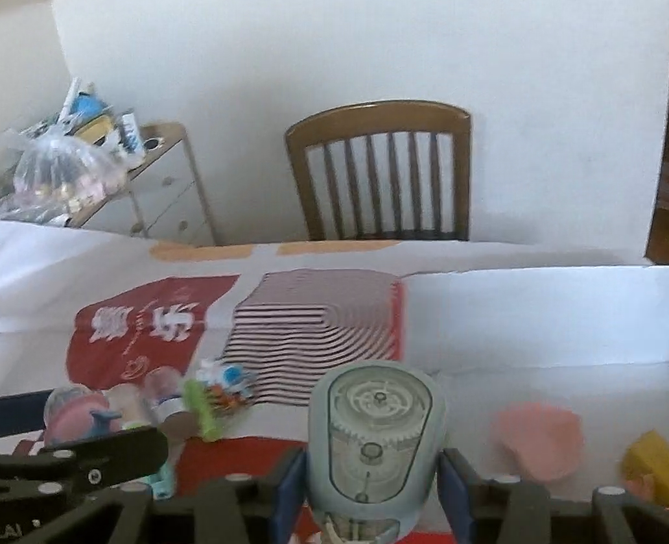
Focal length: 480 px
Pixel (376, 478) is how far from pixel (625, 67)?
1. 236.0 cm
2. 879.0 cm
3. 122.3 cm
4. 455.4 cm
3
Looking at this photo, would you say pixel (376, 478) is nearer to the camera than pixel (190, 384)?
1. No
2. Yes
2
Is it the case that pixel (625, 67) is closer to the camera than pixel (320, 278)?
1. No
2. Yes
1
